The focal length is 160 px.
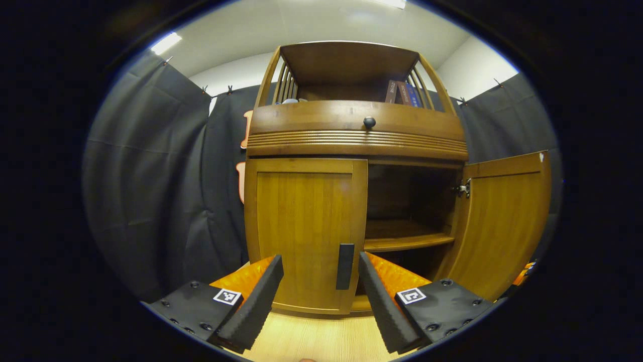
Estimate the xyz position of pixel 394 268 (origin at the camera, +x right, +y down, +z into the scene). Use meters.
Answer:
(0.053, 0.069, 0.092)

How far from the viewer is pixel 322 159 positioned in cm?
10.2

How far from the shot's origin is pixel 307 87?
223 mm

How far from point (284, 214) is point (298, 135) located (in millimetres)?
62

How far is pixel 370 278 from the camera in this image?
8.8 centimetres

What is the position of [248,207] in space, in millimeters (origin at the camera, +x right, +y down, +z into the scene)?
(-51, 20, 106)

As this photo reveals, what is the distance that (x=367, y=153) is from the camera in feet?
0.32

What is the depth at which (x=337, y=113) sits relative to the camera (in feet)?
0.33

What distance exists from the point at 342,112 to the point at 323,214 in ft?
0.27

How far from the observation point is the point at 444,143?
0.305 feet

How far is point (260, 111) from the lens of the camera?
0.11 meters

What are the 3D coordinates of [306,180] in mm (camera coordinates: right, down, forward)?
(-9, -2, 104)

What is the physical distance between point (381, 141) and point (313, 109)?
0.05m

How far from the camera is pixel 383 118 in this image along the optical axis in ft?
0.32

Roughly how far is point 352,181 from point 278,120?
7.2 cm

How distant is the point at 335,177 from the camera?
0.10m

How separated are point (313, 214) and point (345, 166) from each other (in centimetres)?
4.1

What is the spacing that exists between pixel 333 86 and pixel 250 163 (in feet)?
0.70
